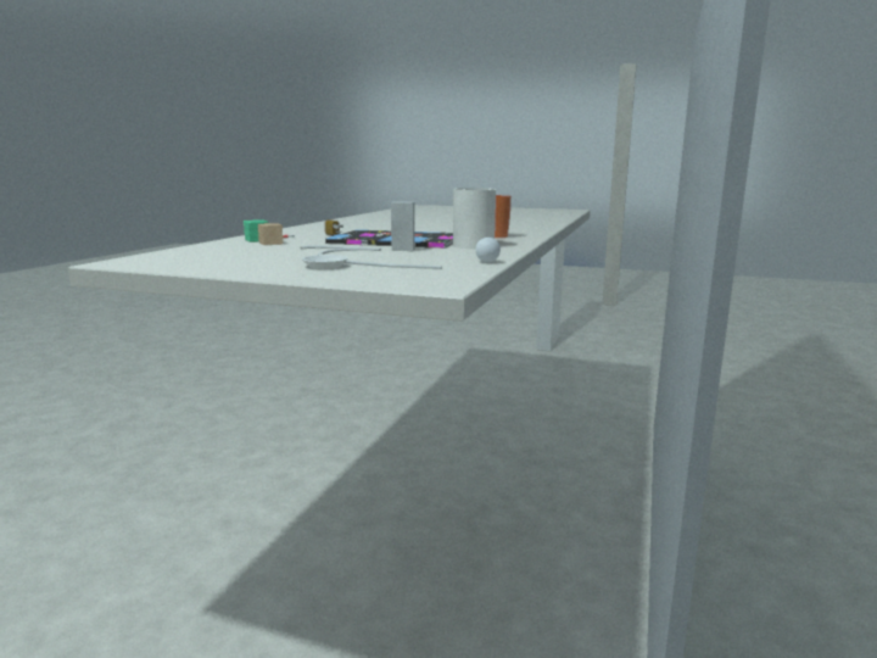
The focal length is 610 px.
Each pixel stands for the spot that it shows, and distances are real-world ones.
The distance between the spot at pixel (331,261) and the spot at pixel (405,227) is 223 mm.
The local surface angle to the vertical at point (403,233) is 0°.
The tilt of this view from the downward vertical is 75°.
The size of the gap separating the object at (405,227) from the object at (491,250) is 153 mm.
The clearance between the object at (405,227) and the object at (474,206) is 82 mm.
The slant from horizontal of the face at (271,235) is 90°.
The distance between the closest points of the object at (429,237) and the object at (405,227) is 33 mm.
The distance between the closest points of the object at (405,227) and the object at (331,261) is 158 mm.
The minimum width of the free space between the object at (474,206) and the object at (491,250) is 135 mm.
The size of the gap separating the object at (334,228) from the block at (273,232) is 129 mm.
